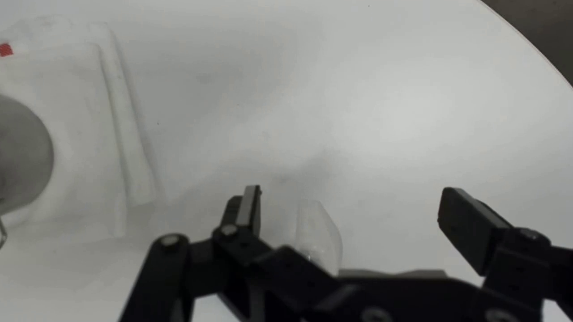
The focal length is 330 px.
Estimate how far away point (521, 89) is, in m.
0.272
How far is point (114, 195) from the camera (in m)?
0.249
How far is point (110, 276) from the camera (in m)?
0.263
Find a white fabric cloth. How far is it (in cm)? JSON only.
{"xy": [52, 79], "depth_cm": 24.6}
